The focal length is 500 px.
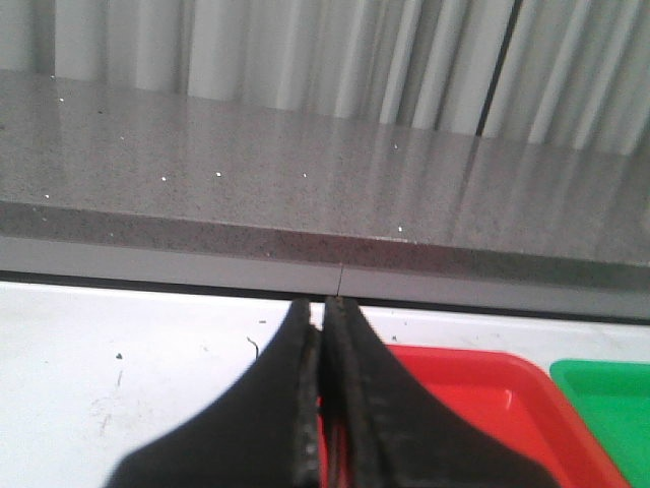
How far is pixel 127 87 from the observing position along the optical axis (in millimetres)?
1112

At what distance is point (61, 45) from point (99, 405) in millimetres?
913

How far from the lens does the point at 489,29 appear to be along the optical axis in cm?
112.3

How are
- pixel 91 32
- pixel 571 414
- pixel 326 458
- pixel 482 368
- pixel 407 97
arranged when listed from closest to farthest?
pixel 326 458 < pixel 571 414 < pixel 482 368 < pixel 91 32 < pixel 407 97

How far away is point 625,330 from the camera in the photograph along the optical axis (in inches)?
25.30

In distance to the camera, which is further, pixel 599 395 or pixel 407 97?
pixel 407 97

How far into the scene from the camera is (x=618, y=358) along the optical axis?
58.5 centimetres

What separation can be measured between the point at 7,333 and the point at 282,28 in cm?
83.7

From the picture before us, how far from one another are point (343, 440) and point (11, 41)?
4.150 ft

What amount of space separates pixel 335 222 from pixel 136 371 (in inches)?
10.52

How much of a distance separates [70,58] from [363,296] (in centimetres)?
87.3

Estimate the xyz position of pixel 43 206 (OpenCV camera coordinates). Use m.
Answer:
(-0.295, -0.015, 0.524)

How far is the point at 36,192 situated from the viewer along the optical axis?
545mm

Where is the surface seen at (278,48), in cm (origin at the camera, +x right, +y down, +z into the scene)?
(-10.5, -38.6, 111.6)

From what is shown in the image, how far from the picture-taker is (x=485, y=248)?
23.12 inches

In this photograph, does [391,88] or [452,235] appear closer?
[452,235]

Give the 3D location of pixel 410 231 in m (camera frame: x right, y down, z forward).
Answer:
(0.103, 0.012, 0.602)

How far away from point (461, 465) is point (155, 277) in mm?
557

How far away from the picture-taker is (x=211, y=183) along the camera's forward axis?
650mm

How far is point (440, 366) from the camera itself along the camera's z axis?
0.490m

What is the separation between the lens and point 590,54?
1179mm

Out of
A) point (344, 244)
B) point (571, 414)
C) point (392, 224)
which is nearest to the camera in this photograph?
point (571, 414)
